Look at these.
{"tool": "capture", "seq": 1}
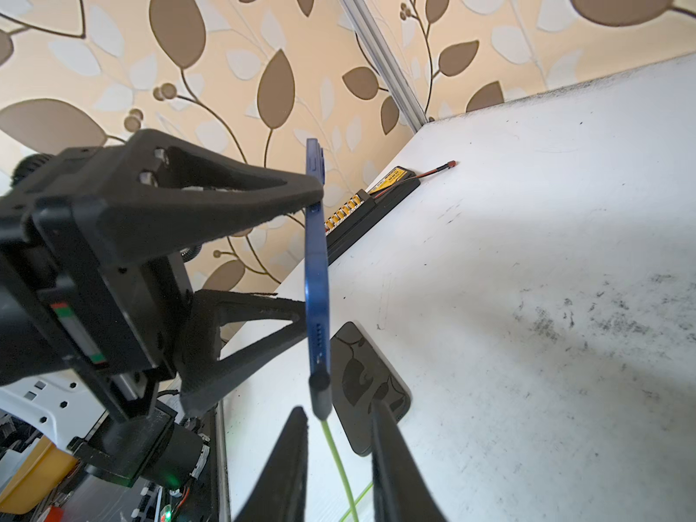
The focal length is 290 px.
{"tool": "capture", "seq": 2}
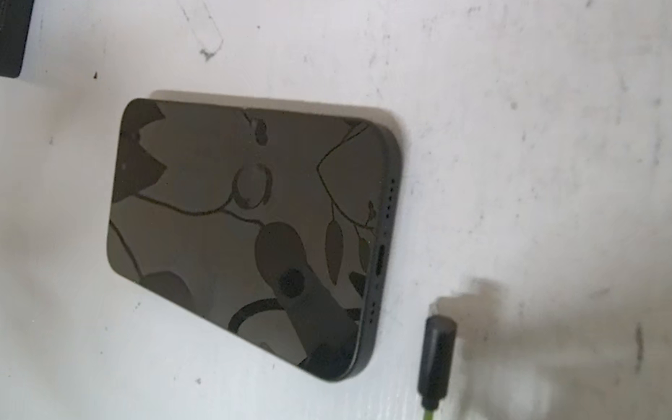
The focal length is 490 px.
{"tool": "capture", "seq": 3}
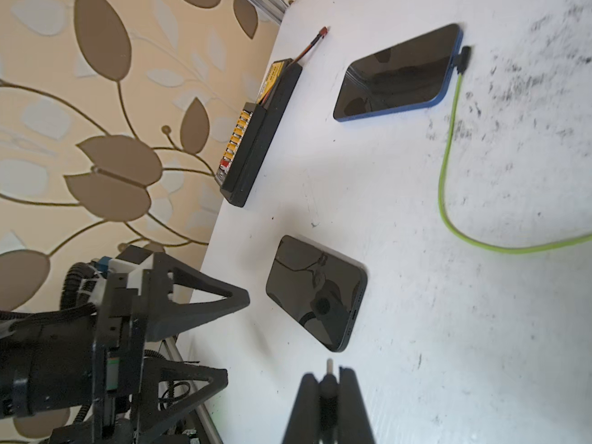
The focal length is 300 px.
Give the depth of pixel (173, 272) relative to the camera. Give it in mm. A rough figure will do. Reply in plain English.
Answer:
Close to 269 millimetres.
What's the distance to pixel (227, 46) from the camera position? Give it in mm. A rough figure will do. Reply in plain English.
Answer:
I'd say 704 millimetres.
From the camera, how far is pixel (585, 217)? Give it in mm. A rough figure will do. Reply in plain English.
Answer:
The depth is 147 millimetres.
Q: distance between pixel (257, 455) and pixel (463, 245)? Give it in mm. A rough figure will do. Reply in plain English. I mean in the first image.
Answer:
352 millimetres or so.
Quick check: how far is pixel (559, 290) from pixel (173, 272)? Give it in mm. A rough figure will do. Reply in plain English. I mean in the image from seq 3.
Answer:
approx 269 millimetres
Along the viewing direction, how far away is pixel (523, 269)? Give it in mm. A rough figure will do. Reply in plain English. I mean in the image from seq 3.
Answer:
About 164 millimetres.
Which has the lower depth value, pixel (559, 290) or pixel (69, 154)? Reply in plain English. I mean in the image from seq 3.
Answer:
The closer one is pixel (559, 290).
